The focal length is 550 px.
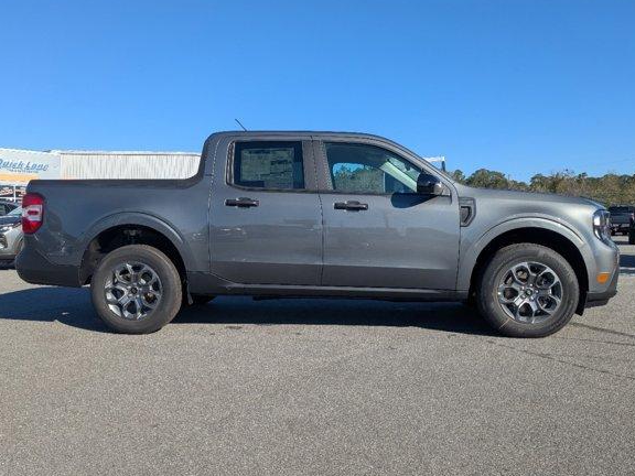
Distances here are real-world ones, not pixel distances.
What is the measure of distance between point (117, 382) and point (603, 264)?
4.25 meters

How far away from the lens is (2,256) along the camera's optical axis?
10.6 m

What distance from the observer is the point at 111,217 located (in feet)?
17.0

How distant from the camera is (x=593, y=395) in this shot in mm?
3649

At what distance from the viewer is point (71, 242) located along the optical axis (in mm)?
5229

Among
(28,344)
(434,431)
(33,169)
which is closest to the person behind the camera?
(434,431)

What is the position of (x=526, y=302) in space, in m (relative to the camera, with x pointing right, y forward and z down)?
(1.91, 5.01, 0.59)

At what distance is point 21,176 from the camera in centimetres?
3160

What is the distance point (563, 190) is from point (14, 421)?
156 ft

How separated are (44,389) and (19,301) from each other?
12.3ft

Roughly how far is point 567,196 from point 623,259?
9.71 m

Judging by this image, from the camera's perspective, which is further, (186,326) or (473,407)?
(186,326)

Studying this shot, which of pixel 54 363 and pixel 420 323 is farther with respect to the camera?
pixel 420 323

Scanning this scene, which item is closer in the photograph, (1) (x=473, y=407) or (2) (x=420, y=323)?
(1) (x=473, y=407)

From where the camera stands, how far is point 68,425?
3194 mm

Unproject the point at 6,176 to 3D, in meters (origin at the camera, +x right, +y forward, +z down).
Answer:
(-17.58, 30.63, -3.46)

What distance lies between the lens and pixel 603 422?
10.6 ft

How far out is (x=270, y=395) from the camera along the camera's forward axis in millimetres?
3634

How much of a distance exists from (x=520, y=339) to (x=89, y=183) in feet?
14.2

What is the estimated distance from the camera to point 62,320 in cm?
583

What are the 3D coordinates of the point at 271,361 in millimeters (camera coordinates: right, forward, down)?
(-361, 4313, 979)

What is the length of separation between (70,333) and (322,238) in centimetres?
261

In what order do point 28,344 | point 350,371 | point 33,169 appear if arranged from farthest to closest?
point 33,169, point 28,344, point 350,371
